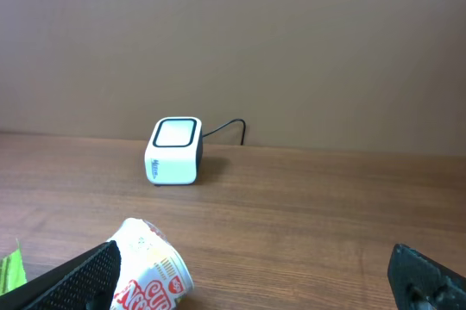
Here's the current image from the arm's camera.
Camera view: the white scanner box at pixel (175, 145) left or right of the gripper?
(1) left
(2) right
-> (1)
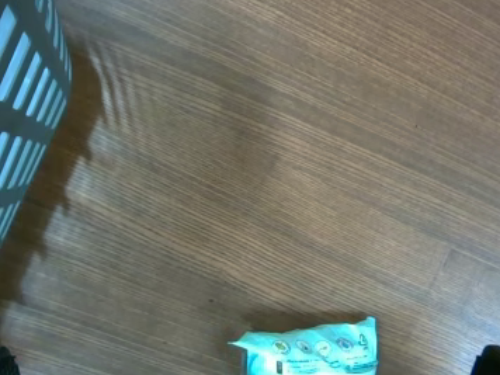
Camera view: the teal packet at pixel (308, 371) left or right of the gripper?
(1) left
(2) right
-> (2)
